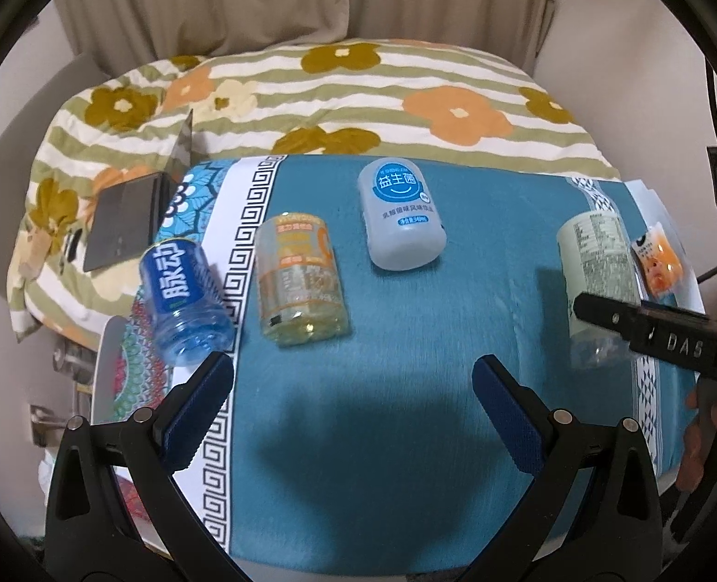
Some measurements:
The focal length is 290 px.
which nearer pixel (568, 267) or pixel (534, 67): Pixel (568, 267).
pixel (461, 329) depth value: 8.6 inches.
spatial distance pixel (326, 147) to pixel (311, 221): 17.3 inches.
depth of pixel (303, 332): 7.8 inches.
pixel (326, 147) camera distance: 21.6 inches.
